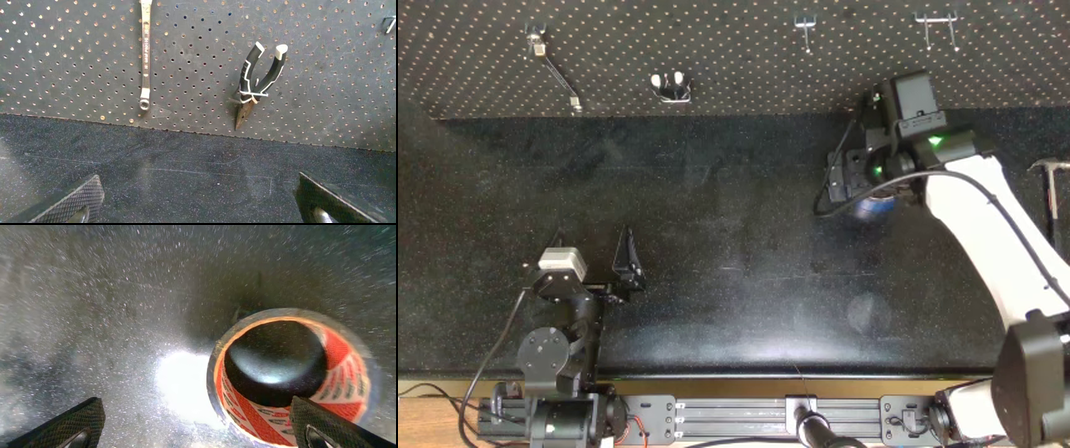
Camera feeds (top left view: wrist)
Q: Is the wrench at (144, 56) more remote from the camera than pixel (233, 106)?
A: No
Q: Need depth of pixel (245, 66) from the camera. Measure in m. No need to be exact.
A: 0.28 m
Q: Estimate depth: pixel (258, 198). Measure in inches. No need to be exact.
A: 11 in
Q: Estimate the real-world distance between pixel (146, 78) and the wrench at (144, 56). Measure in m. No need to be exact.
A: 0.04 m
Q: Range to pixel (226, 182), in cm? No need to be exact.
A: 29 cm
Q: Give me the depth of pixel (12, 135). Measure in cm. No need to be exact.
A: 31 cm
